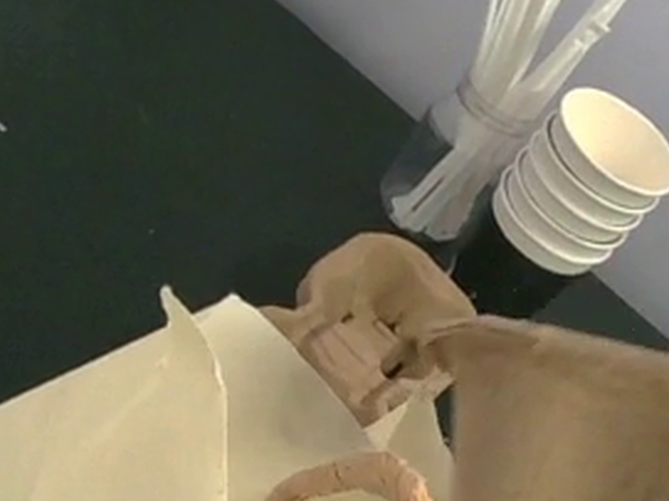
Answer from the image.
<question>need distance the spot at pixel (178, 173) to the spot at pixel (610, 440)
Give it in centimeters.</question>
<answer>about 55.1 centimetres</answer>
<question>What is the distance between the camera and the spot at pixel (329, 65)? Give it in centimeters.</question>
<answer>about 82.4 centimetres</answer>
<question>With the spot at pixel (610, 440) as zero, what's the depth of the spot at pixel (178, 173)? Give it in centimeters.</question>
<answer>about 52.7 centimetres</answer>
<question>what depth is the spot at pixel (322, 146) at
Give it in centimeters.</question>
<answer>about 74.6 centimetres</answer>
<question>Compute the depth of the spot at pixel (299, 297) in camera coordinates. Give it in centimeters.</question>
<answer>about 56.6 centimetres</answer>
<question>How far away does the spot at pixel (606, 65) sit from the point where this was shot? Give it in centimeters.</question>
<answer>about 77.3 centimetres</answer>
<question>At what distance from the camera does the spot at pixel (28, 484) appear? Give it in centimeters.</question>
<answer>about 44.6 centimetres</answer>
